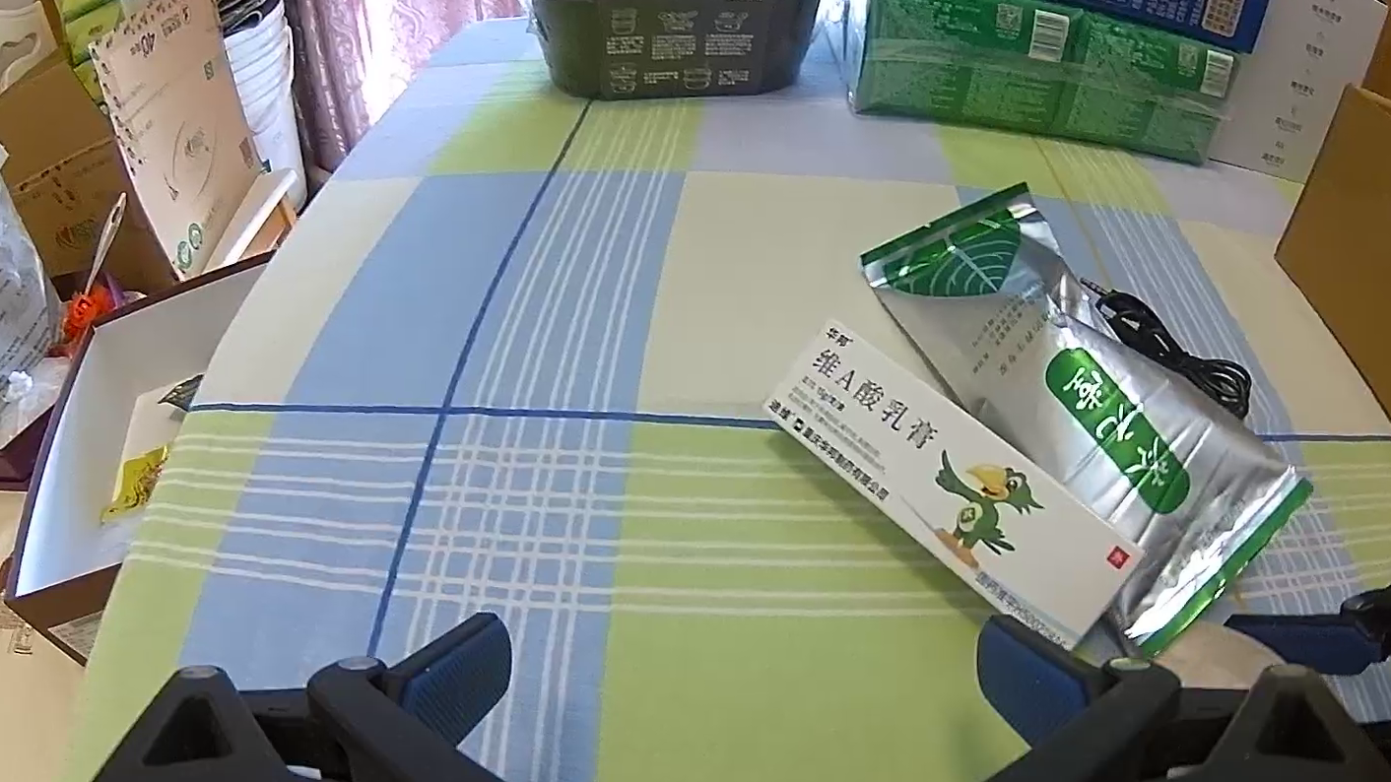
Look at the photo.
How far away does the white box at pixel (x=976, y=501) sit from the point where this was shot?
about 20.1 centimeters
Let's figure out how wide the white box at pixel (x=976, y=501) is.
about 3.8 centimeters
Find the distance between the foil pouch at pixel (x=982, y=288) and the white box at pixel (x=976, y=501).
about 9.9 centimeters
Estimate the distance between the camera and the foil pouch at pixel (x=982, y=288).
about 26.1 centimeters
